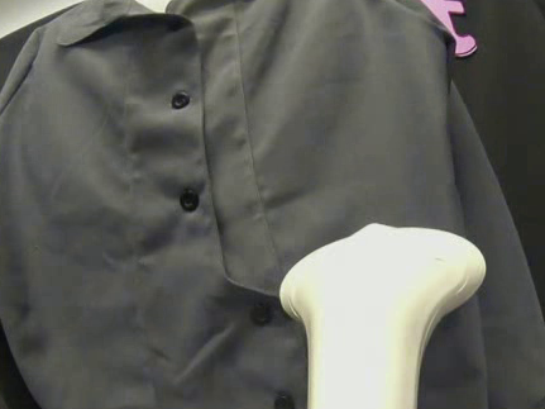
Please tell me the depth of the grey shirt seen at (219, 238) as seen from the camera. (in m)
~0.294 metres
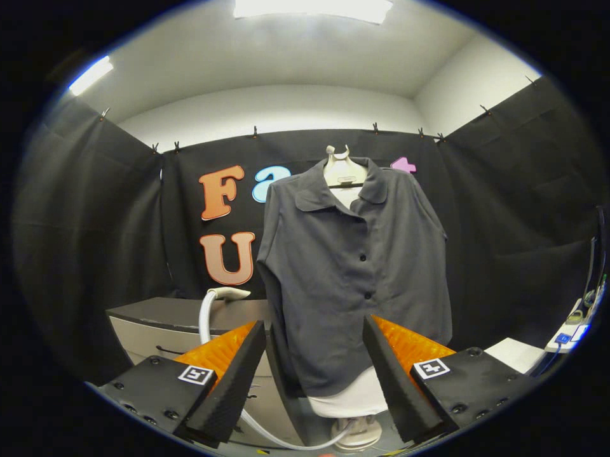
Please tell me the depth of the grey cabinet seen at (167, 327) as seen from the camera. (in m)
~0.387 metres
